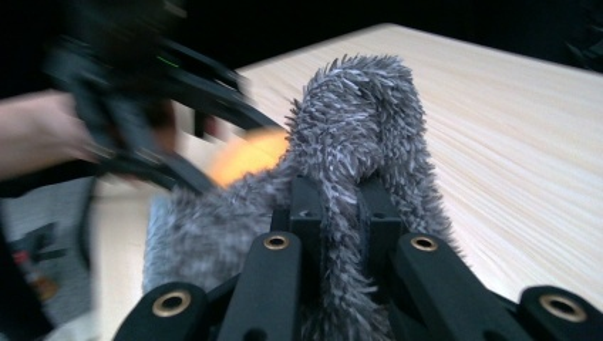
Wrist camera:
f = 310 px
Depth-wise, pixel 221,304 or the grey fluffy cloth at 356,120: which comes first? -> pixel 221,304
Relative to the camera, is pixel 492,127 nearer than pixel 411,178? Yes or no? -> no
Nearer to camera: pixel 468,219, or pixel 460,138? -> pixel 468,219
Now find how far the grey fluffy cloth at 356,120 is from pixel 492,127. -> 31.0 cm
